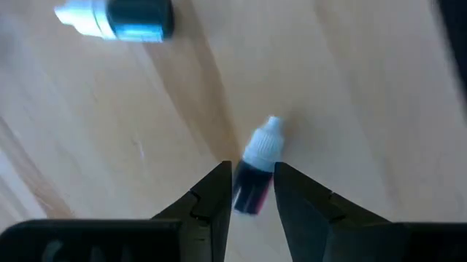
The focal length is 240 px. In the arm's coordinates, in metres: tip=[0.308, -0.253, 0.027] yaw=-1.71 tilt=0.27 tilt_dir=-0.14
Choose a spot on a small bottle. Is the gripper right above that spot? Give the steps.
Small bottle: at (257, 161)
Where the gripper would land: (255, 170)
Gap right in the picture ~ 0.001 m
Gap up in the picture ~ 0.004 m
Picture right, in the arm's axes = (cos(yaw), sin(yaw)) = (cos(-1.71), sin(-1.71)) = (-0.139, -0.990)
Picture up, in the arm's axes = (-sin(yaw), cos(yaw)) = (0.990, -0.139)
Move = gap right * picture right + gap up * picture up = 0.001 * (-0.139, -0.990) + 0.004 * (0.990, -0.139) = (0.004, -0.002) m
New position = tip + move = (0.308, -0.253) + (0.004, -0.002) = (0.312, -0.255) m
Length of the move = sqrt(0.004**2 + (-0.002)**2) = 0.004 m
Lined up (within 0.02 m)? 0.004 < 0.02, so yes
